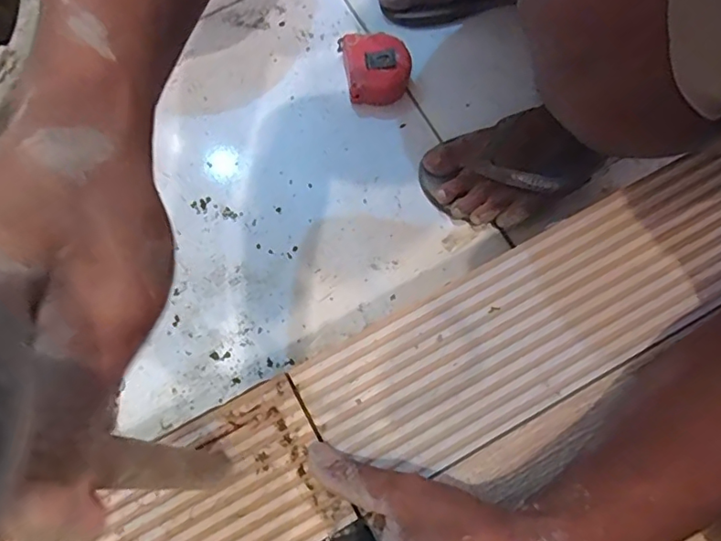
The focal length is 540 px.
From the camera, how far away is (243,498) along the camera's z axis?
1.084ft

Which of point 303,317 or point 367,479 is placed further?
point 303,317

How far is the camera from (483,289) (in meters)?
0.372

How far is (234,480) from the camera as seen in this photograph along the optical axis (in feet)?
1.091

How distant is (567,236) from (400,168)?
259 mm

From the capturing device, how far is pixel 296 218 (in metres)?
0.582

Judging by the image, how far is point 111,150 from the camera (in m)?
0.162

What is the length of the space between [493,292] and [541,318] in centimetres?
3.6

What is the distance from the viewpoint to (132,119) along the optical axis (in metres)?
0.174

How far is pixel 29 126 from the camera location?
157 mm

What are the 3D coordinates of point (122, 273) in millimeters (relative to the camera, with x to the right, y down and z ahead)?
(-67, 1, 148)

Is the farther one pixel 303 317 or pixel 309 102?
pixel 309 102

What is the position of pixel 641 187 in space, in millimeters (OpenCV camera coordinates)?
(200, -59, 399)

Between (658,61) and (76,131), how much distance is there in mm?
227

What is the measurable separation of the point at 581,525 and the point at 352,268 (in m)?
0.345

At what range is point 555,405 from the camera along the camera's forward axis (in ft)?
1.168

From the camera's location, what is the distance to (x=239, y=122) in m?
0.605

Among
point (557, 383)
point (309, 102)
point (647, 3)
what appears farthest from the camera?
point (309, 102)

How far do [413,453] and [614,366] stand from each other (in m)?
0.144

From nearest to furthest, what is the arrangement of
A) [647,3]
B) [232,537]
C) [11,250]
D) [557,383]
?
1. [11,250]
2. [647,3]
3. [232,537]
4. [557,383]

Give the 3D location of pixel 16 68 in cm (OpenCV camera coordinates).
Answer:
(-26.4, -15.5, 39.8)

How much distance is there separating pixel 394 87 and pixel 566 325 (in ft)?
1.147

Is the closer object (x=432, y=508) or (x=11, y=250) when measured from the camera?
(x=11, y=250)
